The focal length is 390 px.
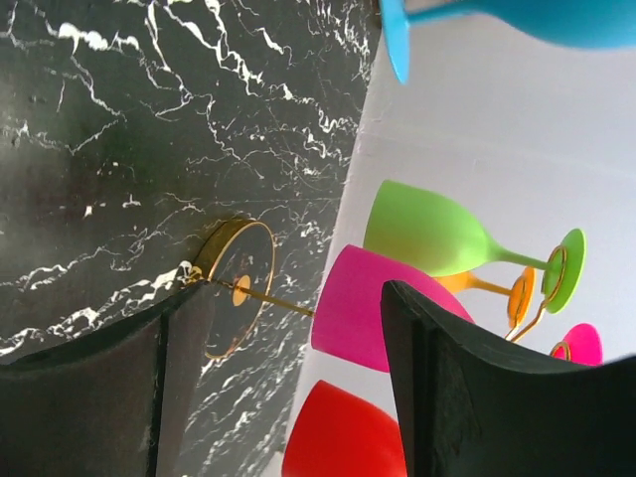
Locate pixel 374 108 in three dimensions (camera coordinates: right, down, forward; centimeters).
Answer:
(11.1, -26.7, 78.2)

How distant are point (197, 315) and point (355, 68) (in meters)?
0.61

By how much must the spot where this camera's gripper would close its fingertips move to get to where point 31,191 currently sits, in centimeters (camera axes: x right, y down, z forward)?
(-14.2, -4.3, 5.3)

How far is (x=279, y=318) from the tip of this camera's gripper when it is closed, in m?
0.51

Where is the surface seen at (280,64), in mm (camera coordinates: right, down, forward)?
(-40, -188, 410)

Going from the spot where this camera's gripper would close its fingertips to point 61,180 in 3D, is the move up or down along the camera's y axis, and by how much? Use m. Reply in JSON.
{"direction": "up", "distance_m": 0.051}

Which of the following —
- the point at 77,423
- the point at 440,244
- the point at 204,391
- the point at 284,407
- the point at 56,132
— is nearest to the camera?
the point at 77,423

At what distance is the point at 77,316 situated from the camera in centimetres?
25.2

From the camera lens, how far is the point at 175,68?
0.895 feet

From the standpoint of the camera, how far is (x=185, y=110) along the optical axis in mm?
295

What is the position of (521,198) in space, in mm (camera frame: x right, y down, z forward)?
(381, -83, 732)

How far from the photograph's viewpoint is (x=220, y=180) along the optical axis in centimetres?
36.6

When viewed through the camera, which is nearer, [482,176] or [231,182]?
[231,182]

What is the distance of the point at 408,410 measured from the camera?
0.11m

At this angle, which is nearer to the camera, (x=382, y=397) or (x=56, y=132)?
(x=56, y=132)

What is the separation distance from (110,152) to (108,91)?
0.04 meters

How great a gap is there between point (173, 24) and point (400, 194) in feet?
0.70

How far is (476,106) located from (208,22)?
58.9cm

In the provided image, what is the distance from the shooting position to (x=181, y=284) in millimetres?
353

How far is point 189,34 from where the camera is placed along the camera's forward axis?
27.6 cm

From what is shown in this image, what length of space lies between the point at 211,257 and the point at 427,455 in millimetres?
302

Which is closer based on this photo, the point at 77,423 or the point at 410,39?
the point at 77,423

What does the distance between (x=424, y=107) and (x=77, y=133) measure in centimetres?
67.0

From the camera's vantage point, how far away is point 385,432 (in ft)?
0.97

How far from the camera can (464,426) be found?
0.229 ft

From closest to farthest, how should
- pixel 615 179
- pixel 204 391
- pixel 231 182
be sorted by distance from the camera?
pixel 231 182 < pixel 204 391 < pixel 615 179

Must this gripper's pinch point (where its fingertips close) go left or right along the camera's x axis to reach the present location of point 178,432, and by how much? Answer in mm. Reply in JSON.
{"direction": "left", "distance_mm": 31}
